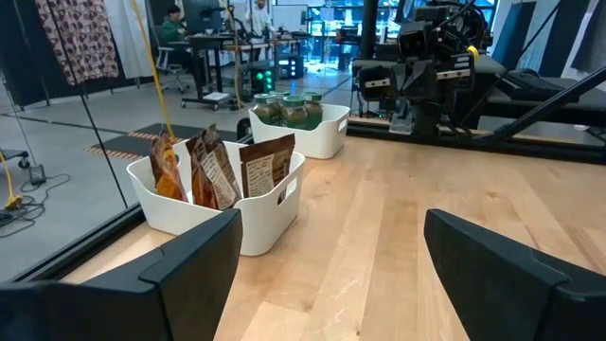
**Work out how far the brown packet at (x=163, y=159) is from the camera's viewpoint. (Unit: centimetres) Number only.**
36.6

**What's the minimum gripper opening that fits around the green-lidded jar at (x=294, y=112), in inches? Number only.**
1.9

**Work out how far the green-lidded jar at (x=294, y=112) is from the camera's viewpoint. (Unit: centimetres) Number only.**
62.6

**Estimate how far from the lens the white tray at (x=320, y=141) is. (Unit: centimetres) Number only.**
61.9

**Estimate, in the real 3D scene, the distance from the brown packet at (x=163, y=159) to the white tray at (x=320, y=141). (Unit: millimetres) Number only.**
326

